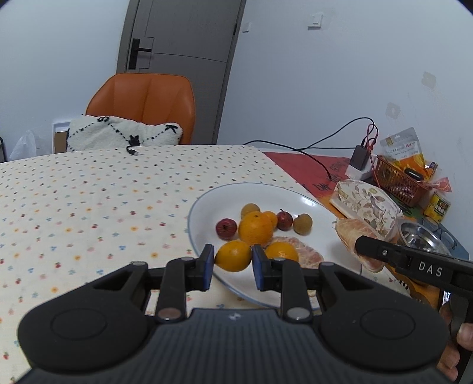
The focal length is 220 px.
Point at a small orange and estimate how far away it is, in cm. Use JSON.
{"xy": [233, 255], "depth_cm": 14.3}
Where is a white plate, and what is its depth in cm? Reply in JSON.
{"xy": [224, 201], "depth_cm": 28.3}
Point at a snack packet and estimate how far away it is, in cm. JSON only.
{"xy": [401, 148], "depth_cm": 55.6}
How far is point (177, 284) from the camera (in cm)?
7.9
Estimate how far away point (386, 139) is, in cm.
59.9
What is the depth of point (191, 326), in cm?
5.3
